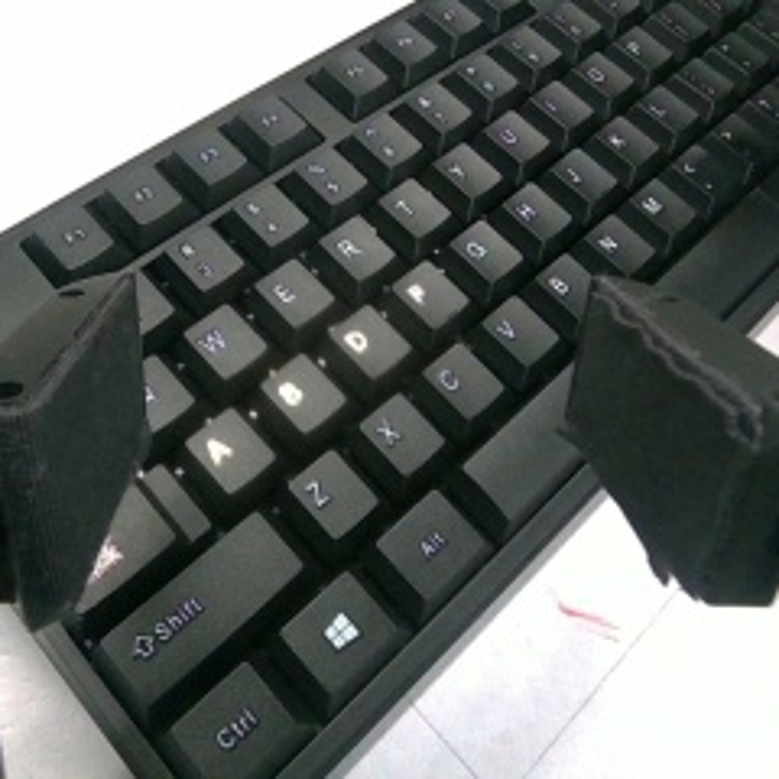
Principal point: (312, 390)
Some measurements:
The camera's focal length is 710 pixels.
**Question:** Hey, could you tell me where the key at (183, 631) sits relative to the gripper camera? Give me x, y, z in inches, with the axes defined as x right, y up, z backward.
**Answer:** (-0.9, -1.6, -4.8)

